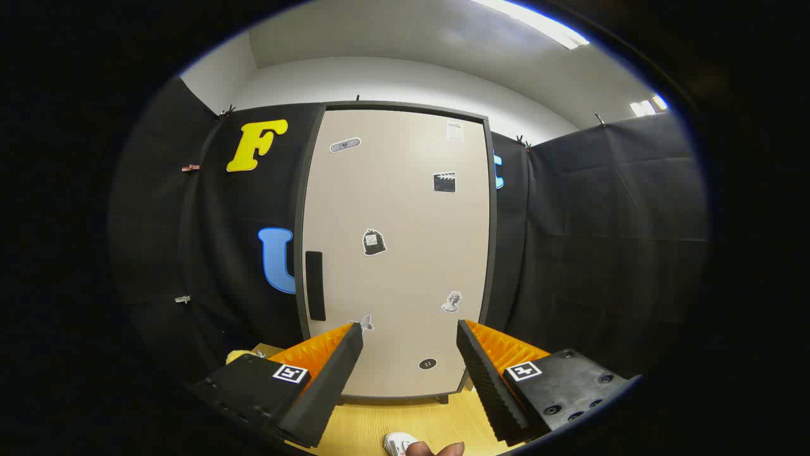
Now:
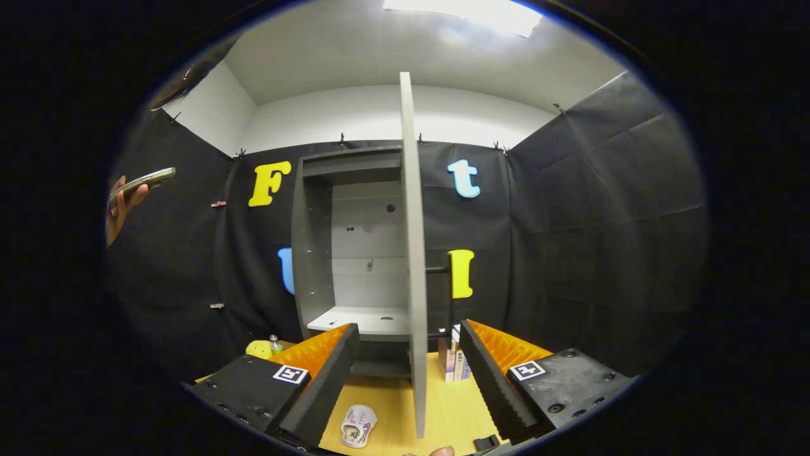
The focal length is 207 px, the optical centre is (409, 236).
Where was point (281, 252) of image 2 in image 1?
[262, 233]
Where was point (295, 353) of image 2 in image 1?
on the gripper
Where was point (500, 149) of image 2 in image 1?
[523, 144]
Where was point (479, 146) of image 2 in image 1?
[505, 137]
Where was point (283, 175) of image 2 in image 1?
[277, 135]
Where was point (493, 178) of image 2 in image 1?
[514, 172]
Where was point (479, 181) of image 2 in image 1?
[502, 173]
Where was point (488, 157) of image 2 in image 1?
[512, 149]
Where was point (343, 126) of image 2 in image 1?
[355, 92]
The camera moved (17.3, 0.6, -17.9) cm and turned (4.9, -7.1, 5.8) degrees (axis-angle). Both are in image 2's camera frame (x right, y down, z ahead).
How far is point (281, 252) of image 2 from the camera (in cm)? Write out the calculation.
In image 1: (262, 233)
Lens distortion: too large to triangulate
Estimated depth ≈ 91.1 cm
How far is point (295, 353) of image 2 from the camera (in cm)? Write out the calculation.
In image 1: it moves with the camera, so can't triangulate
Estimated depth ≈ 8.3 cm
